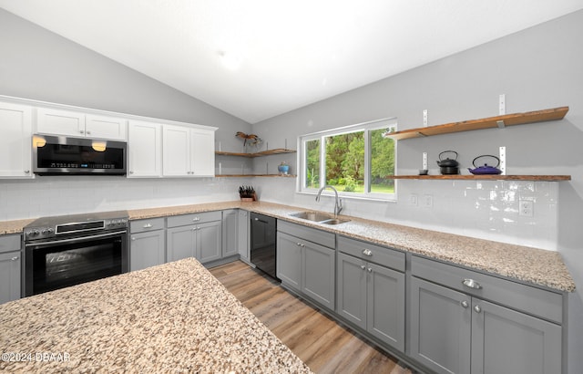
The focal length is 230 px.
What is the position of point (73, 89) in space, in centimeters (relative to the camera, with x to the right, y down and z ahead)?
(-275, -122, 288)

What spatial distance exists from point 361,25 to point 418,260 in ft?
6.15

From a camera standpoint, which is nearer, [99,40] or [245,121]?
[99,40]

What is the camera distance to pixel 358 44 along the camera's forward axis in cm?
205

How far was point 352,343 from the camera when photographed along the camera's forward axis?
1948 mm

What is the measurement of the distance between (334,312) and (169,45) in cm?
337

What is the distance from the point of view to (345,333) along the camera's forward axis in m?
2.07

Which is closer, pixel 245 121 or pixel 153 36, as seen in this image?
pixel 153 36

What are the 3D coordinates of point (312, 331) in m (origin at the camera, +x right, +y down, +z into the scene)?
(0.20, 1.32, 2.09)

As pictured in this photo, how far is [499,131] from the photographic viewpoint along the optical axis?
5.89 feet

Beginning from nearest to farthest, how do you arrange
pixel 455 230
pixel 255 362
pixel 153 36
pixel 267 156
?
1. pixel 255 362
2. pixel 455 230
3. pixel 153 36
4. pixel 267 156

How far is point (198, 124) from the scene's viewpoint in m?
3.78

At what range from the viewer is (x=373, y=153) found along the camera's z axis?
276cm

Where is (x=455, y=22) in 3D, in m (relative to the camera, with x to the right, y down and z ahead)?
(1.22, -1.23, 1.70)

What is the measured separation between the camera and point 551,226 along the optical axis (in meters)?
1.60

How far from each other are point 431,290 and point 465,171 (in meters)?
1.07

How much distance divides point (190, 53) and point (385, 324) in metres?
3.37

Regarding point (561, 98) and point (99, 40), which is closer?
point (561, 98)

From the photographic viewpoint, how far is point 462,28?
1.75 metres

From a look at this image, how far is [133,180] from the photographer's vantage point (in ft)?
10.9

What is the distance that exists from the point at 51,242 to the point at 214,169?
214 centimetres

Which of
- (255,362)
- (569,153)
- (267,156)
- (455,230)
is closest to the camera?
(255,362)

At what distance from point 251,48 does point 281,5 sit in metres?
0.68
